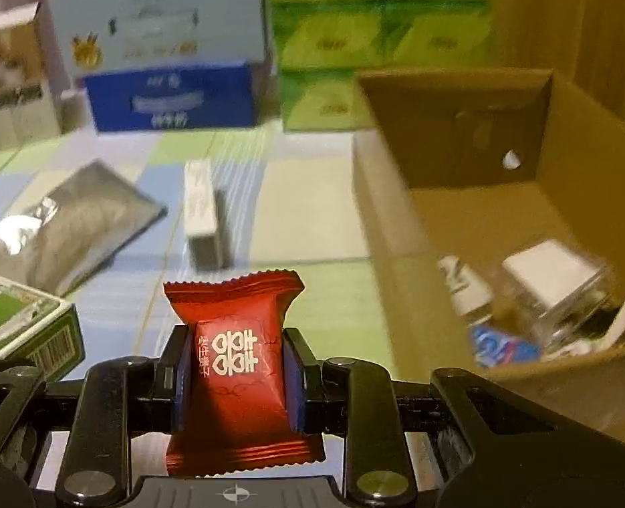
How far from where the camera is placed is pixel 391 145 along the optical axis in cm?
45.9

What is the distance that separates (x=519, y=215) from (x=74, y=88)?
70.9 centimetres

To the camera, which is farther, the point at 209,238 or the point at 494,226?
the point at 494,226

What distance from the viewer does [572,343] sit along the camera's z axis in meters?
0.297

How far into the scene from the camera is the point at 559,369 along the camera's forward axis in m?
0.170

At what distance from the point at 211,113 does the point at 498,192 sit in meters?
0.353

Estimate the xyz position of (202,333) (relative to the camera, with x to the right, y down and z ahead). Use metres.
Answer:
(-0.028, 0.021, 0.128)

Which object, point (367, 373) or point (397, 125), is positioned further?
point (397, 125)

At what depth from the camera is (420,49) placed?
52.3 cm

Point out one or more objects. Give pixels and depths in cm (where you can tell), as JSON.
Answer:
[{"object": "foil pouch", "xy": [70, 232], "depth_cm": 38.8}, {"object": "white carton", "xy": [204, 212], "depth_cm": 40.9}, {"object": "red candy packet", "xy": [237, 359], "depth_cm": 12.4}, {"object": "cardboard box", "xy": [398, 239]}]

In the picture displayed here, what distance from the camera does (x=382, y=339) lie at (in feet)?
1.152

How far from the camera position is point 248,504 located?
0.056 m

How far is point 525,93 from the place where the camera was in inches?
16.95

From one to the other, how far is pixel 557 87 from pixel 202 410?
442 millimetres

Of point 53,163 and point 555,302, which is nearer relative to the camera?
point 555,302

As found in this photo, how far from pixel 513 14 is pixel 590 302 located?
600 mm

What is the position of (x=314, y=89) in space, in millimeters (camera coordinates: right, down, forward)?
(6, -190, 563)

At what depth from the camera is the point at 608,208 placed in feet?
1.203
